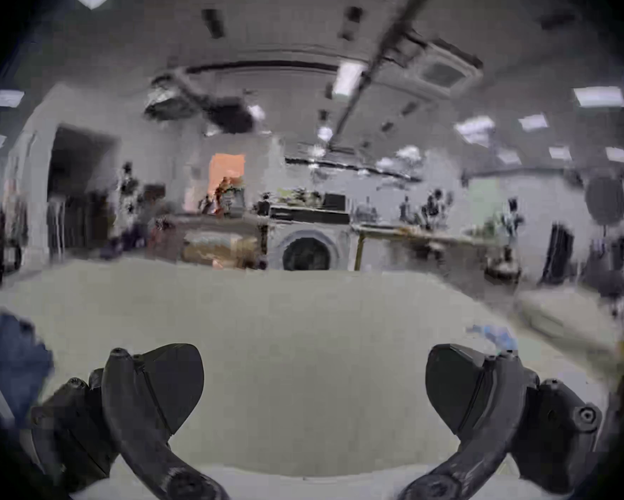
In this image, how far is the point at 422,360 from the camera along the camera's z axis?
0.373m

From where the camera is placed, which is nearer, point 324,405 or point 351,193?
point 324,405

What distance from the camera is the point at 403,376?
332 millimetres

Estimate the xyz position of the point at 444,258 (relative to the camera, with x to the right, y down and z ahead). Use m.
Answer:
(2.939, 0.201, 3.862)

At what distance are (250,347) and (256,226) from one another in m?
1.251

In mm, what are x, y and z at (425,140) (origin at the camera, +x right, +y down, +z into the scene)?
(4274, -4112, 6057)

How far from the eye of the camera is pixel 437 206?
11.899 ft

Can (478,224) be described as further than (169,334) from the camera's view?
Yes

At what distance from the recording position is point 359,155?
779.0 cm

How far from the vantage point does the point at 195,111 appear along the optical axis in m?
4.485

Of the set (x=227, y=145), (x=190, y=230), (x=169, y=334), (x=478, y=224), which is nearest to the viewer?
(x=169, y=334)

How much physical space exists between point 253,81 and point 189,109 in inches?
93.70

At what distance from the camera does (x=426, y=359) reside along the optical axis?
14.63 inches

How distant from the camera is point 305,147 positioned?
7.717 m

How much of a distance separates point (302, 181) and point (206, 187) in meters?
3.853

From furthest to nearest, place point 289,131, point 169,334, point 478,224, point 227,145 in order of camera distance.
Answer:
point 289,131, point 227,145, point 478,224, point 169,334

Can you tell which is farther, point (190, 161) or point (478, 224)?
point (190, 161)

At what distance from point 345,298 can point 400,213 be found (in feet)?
21.525

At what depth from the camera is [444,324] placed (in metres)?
0.510

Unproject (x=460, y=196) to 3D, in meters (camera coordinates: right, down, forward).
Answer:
(5.002, -1.788, 5.454)

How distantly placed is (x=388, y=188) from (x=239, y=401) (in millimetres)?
8795

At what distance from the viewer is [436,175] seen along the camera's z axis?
537.5cm

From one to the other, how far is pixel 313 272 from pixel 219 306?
1.600 feet
